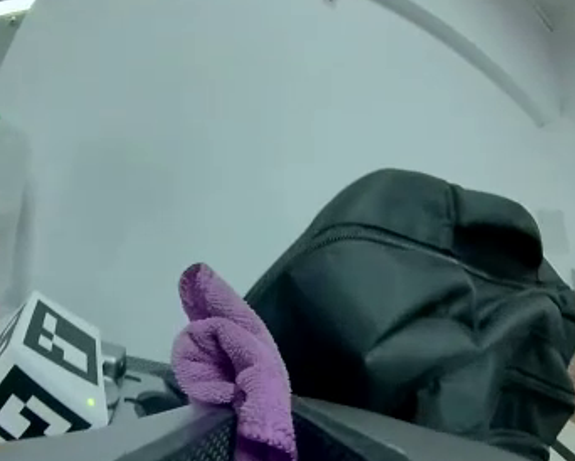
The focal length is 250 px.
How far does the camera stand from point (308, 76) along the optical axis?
0.717m

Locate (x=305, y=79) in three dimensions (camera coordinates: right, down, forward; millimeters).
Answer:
(56, -445, 714)

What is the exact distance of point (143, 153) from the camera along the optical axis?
603mm

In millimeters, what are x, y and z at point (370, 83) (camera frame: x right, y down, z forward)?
(269, -477, 769)

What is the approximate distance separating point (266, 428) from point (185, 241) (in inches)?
24.48

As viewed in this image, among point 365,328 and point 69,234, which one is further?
point 69,234

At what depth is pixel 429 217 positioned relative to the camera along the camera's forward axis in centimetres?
16.6

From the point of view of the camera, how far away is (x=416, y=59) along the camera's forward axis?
824 millimetres

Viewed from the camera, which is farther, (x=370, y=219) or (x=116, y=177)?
(x=116, y=177)

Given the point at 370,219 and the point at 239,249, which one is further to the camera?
the point at 239,249

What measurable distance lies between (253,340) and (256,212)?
0.601 m

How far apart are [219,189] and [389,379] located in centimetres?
61.7

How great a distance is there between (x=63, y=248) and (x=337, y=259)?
750 mm

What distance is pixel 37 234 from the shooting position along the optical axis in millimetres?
520

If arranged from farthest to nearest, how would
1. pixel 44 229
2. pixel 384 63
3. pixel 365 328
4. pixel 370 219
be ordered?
pixel 384 63, pixel 44 229, pixel 370 219, pixel 365 328

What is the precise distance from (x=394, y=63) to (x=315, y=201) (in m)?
0.587

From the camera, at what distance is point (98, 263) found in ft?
1.850

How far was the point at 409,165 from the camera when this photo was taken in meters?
0.800

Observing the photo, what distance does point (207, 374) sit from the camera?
85mm

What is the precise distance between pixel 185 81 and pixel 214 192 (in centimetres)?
32.6

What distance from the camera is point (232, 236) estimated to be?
66.2 cm

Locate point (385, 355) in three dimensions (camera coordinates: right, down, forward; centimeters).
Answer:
(4.9, 6.0, 11.1)

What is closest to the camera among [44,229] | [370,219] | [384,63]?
[370,219]
